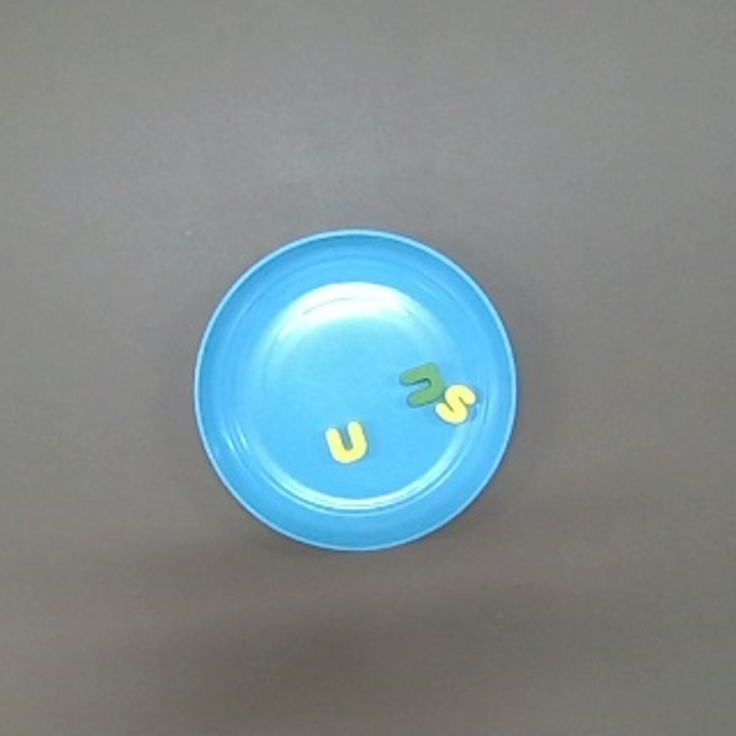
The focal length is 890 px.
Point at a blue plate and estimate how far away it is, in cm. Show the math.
Position in the image: (299, 363)
Opposite edges: (193, 390), (517, 390)
Apparent size = 517 - 193 = 324 px
Real size ≈ 19.8 cm
Distance from the camera = focal length * real size / apparent size = 890 * 19.8 / 324 = 54.4 cm
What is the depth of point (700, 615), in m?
0.578
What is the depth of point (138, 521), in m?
0.586
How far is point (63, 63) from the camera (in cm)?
55.1
